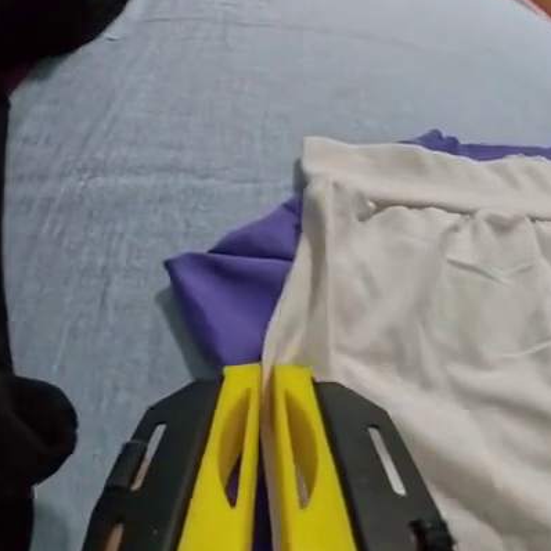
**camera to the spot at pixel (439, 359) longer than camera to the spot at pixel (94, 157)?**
No

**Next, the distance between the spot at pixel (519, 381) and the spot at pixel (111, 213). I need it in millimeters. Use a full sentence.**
From the spot at pixel (519, 381) to the spot at pixel (111, 213) it is 258 mm.

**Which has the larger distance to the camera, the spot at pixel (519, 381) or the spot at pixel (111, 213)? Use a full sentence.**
Between the spot at pixel (111, 213) and the spot at pixel (519, 381), the one that lies farther from the camera is the spot at pixel (111, 213).

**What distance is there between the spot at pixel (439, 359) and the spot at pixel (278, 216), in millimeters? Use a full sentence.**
A straight line from the spot at pixel (439, 359) to the spot at pixel (278, 216) would be 116 mm long.

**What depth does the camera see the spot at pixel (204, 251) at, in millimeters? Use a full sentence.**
The camera depth at the spot at pixel (204, 251) is 219 mm.

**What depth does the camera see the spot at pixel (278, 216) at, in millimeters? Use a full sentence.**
The camera's distance to the spot at pixel (278, 216) comes out to 220 mm.

